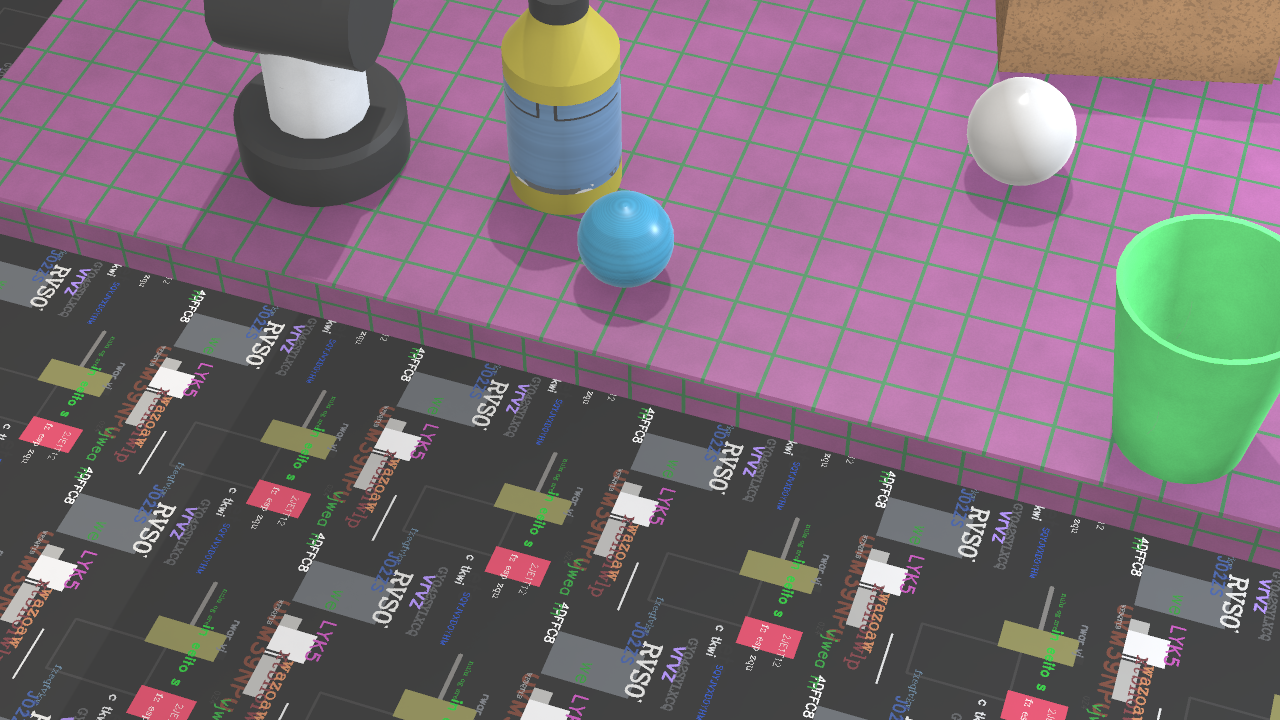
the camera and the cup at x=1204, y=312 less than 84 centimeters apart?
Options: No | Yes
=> No
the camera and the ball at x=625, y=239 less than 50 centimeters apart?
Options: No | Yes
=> No
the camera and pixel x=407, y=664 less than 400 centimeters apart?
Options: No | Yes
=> Yes
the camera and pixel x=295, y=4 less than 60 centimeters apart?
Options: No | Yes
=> No
